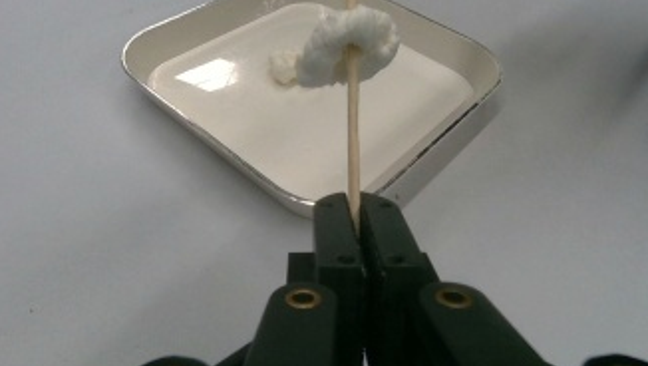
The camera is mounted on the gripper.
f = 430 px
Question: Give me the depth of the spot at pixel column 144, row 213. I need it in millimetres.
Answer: Around 169 millimetres.

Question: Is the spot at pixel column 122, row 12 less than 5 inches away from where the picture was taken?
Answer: No.

